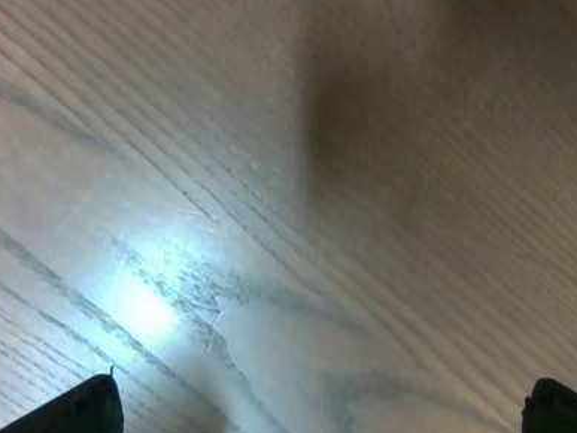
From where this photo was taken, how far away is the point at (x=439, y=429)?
250 mm
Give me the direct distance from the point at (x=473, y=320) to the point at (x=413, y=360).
37 mm
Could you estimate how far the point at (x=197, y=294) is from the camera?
239 mm
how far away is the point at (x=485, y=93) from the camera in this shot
224 mm
